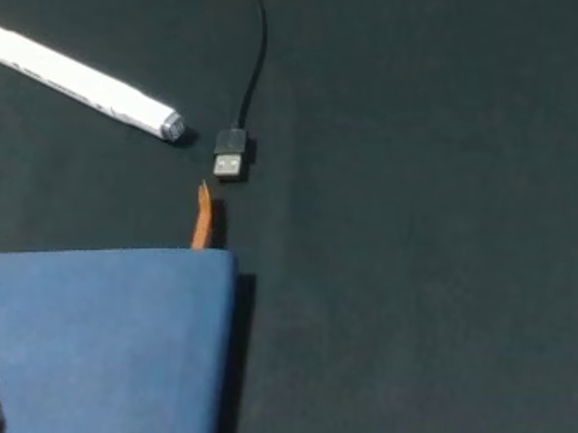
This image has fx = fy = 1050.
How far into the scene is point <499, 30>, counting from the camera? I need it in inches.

21.9

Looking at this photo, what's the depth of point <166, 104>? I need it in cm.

55.0

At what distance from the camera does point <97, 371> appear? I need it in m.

0.424

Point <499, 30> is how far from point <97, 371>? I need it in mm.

280

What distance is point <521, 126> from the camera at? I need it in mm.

508

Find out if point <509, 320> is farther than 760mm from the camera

No.

